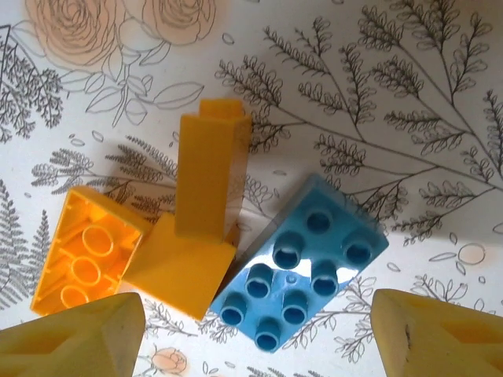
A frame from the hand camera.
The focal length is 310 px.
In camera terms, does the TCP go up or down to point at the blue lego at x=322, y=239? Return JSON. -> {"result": "up"}
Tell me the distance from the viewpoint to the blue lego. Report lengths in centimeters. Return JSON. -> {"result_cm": 10.0}
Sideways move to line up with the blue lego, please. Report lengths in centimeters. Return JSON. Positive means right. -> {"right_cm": 2.1}
